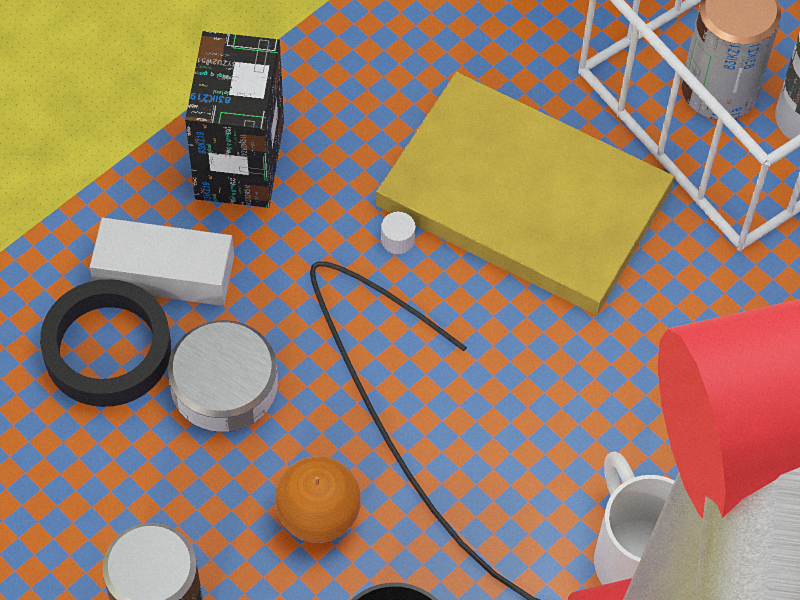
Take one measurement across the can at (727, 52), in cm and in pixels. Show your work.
Physical size ≈ 6.5 cm
Edges: (691, 43), (767, 62)
Apparent size = sqrt((767 - 691)^2 + (62 - 43)^2) = 78 px
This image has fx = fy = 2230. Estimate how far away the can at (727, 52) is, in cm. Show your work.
Depth = focal length * physical size / apparent size = 2230 * 6.5 / 78 = 185.8 cm
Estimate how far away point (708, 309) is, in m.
1.809
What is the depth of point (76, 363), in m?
1.776
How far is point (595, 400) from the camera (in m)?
1.769
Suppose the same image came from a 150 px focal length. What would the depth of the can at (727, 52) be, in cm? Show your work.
Depth = focal length * physical size / apparent size = 150 * 6.5 / 78 = 12.5 cm
